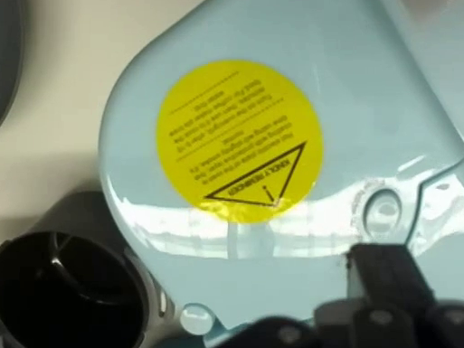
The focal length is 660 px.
(1) Width of the round yellow label please. In centimeters, please. No need to be exact.
Solution: roughly 6 cm
(2) Quick check: how far is the round button at pixel (382, 209) from the round yellow label at pixel (237, 132) (centimeters)? No need to be exact.
Solution: roughly 6 cm
